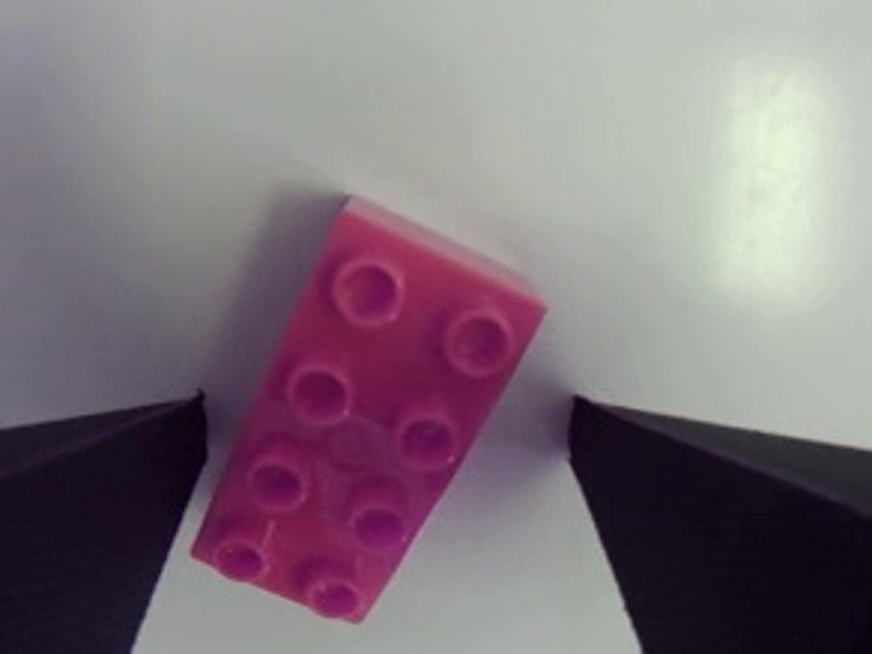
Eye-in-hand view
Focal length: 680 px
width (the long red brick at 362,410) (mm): 33
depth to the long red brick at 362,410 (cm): 10
